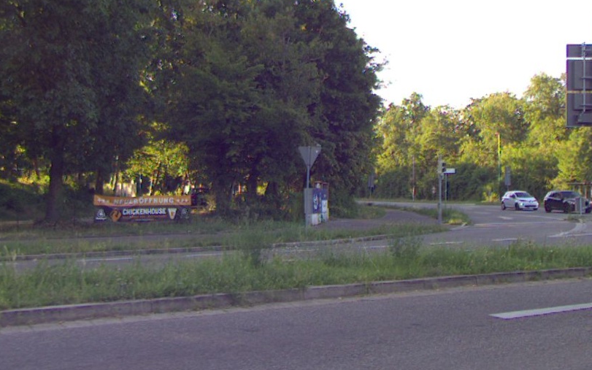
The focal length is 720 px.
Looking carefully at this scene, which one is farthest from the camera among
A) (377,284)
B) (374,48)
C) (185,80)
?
(374,48)

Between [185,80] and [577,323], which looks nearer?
[577,323]

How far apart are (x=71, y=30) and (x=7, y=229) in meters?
6.08

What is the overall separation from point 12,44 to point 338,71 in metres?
27.3

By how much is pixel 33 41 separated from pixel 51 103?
1860mm

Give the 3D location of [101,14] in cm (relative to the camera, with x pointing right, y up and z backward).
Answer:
(-580, 486, -2093)

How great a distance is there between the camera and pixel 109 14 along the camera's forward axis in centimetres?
2156

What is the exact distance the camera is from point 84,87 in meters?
20.7

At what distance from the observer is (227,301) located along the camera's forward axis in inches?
326

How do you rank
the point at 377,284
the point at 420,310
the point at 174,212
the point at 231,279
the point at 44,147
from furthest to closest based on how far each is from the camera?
the point at 174,212 → the point at 44,147 → the point at 377,284 → the point at 231,279 → the point at 420,310

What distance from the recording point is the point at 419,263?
10508 mm

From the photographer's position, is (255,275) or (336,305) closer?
(336,305)

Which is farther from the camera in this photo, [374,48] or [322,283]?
[374,48]

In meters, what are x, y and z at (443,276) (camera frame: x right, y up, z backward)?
(2.06, -1.24, -10.29)

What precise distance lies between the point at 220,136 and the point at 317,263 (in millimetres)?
20167

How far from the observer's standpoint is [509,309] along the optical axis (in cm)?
817

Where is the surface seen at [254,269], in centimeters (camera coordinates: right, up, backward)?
(-54, -102, -908)

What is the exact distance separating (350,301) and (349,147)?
3432 centimetres

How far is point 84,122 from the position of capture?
2341 centimetres

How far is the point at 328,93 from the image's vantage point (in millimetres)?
42502

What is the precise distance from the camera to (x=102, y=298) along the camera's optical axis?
24.8 ft

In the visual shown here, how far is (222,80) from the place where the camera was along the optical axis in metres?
27.6

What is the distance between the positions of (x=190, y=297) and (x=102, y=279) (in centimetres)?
113
